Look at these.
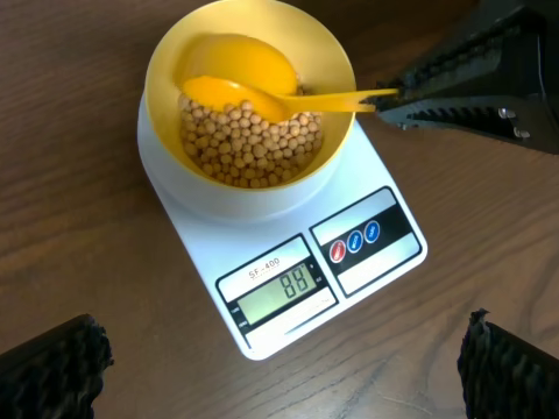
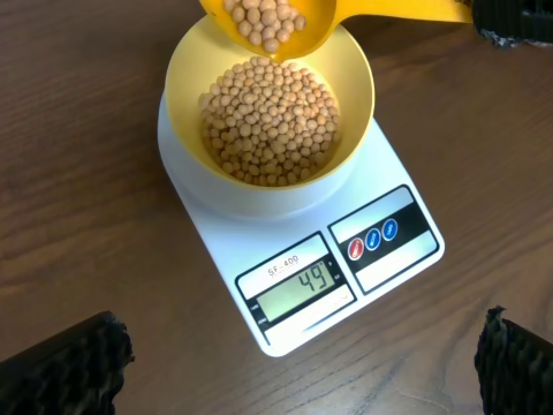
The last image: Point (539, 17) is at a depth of 11.3 cm.
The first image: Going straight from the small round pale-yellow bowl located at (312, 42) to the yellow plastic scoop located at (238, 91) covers 6.6 cm.
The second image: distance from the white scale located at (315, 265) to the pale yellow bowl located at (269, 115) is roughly 10.4 cm
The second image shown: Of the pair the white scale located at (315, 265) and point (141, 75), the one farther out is point (141, 75).
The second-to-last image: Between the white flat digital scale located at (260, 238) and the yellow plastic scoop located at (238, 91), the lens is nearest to the yellow plastic scoop.
